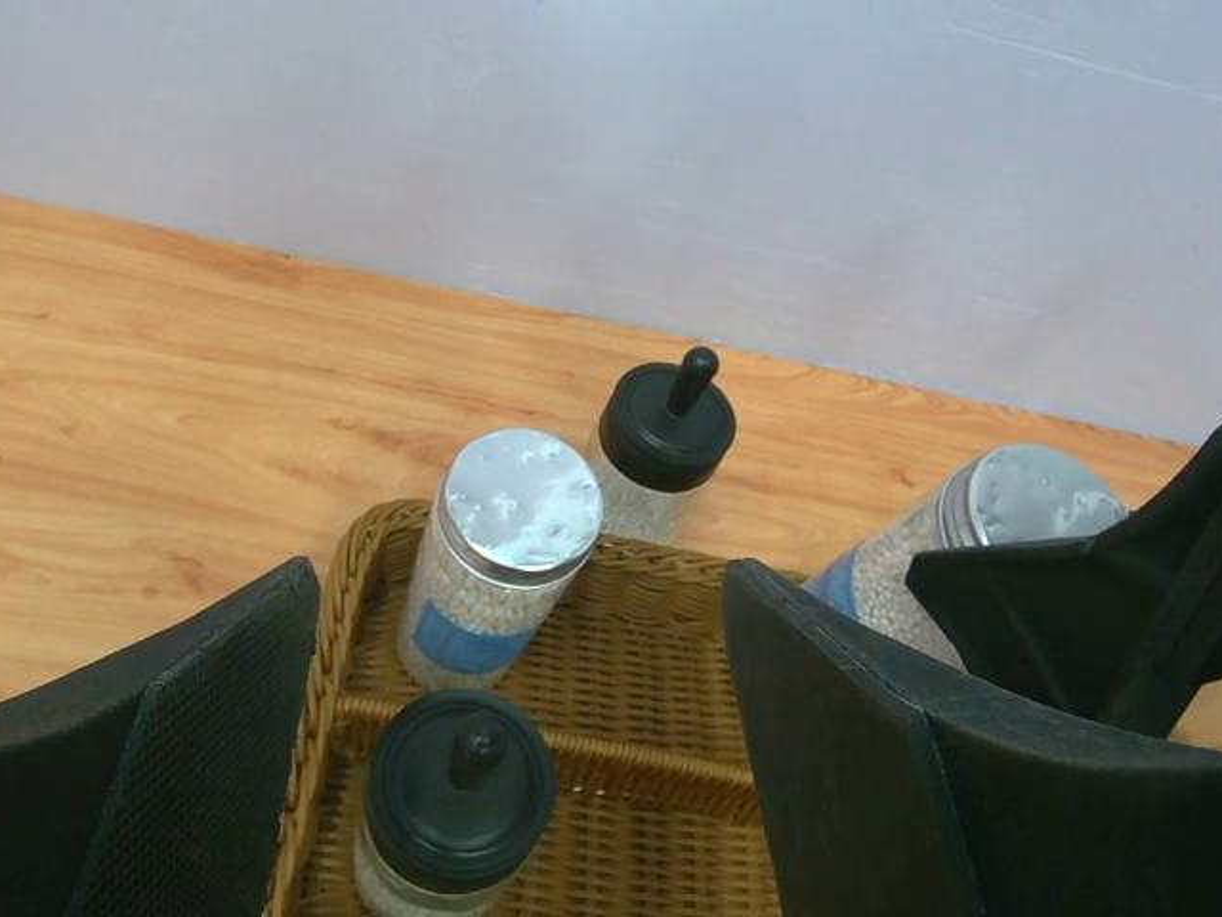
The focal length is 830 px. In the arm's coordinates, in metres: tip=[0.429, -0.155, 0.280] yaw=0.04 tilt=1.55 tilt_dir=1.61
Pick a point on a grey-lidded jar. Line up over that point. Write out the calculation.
Grey-lidded jar: at (516, 514)
Going straight down, the gripper lands at: (435, 804)
Offset right in the image ≈ 0.014 m
Offset up in the image ≈ 0.082 m
Image right, in the arm's axes = (cos(yaw), sin(yaw)) = (cos(0.04), sin(0.04)) = (0.999, 0.040)
Image up, in the arm's axes = (-sin(yaw), cos(yaw)) = (-0.040, 0.999)
Move = offset right × image right + offset up × image up = 0.014 × (0.999, 0.040) + 0.082 × (-0.040, 0.999) = (0.011, 0.082) m
New position = tip + move = (0.429, -0.155) + (0.011, 0.082) = (0.440, -0.073) m
Length of the move = √(0.011² + 0.082²) = 0.083 m
Lined up already (within 0.02 m)? 0.083 ≥ 0.02, so no
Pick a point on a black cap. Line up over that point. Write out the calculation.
Black cap: at (667, 425)
Going straight down, the gripper lands at: (435, 804)
Offset right in the image ≈ 0.091 m
Offset up in the image ≈ 0.177 m
Image right, in the arm's axes = (cos(yaw), sin(yaw)) = (cos(0.04), sin(0.04)) = (0.999, 0.040)
Image up, in the arm's axes = (-sin(yaw), cos(yaw)) = (-0.040, 0.999)
Move = offset right × image right + offset up × image up = 0.091 × (0.999, 0.040) + 0.177 × (-0.040, 0.999) = (0.084, 0.180) m
New position = tip + move = (0.429, -0.155) + (0.084, 0.180) = (0.513, 0.025) m
Length of the move = √(0.084² + 0.180²) = 0.199 m
Lined up already (within 0.02 m)? 0.199 ≥ 0.02, so no
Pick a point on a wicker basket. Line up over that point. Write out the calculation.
Wicker basket: at (652, 849)
Going straight down, the gripper lands at: (435, 804)
Offset right in the image ≈ 0.109 m
Offset up in the image ≈ 0.021 m, ignoring height (the point only appears below the landing spot because of the viewpoint)
Image right, in the arm's axes = (cos(yaw), sin(yaw)) = (cos(0.04), sin(0.04)) = (0.999, 0.040)
Image up, in the arm's axes = (-sin(yaw), cos(yaw)) = (-0.040, 0.999)
Move = offset right × image right + offset up × image up = 0.109 × (0.999, 0.040) + 0.021 × (-0.040, 0.999) = (0.108, 0.025) m
New position = tip + move = (0.429, -0.155) + (0.108, 0.025) = (0.537, -0.130) m
Length of the move = √(0.108² + 0.025²) = 0.111 m
Lined up already (within 0.02 m)? 0.111 ≥ 0.02, so no
